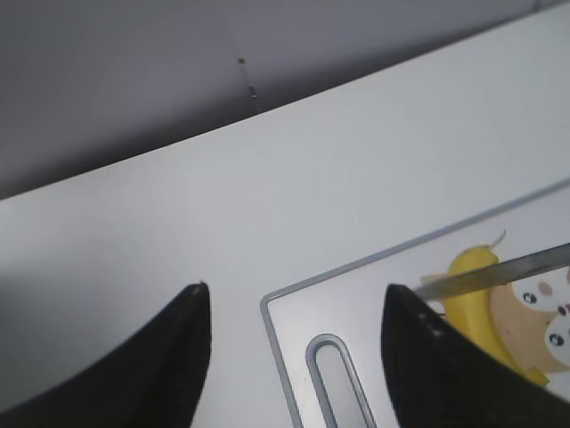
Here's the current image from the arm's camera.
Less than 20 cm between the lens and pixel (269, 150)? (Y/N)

N.

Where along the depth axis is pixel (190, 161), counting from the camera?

53.9 cm.

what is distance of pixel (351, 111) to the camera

53.7 cm.

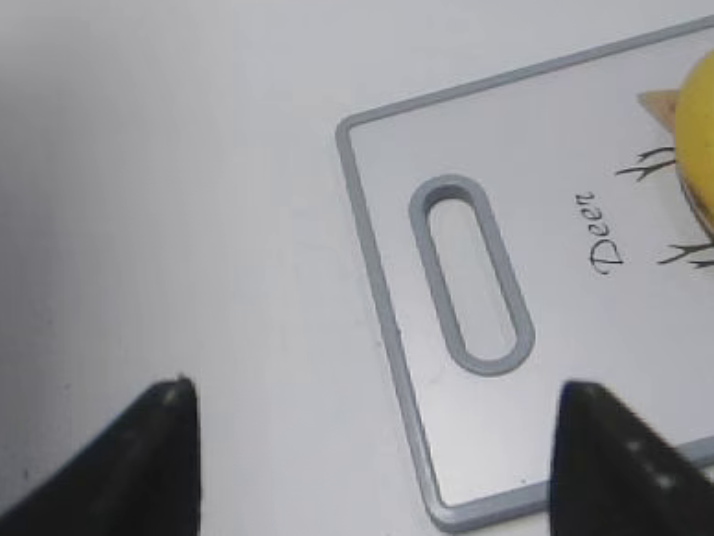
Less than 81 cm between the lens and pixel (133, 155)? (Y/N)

Y.

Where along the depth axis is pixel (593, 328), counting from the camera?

40.4 cm.

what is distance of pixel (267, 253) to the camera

45.5 cm.

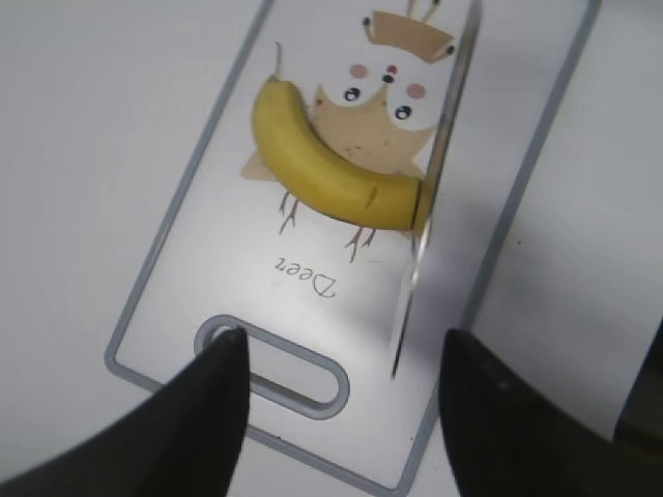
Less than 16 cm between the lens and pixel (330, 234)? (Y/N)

N.

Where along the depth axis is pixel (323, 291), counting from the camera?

34.4 cm.

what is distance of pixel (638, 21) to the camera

34.5 cm.

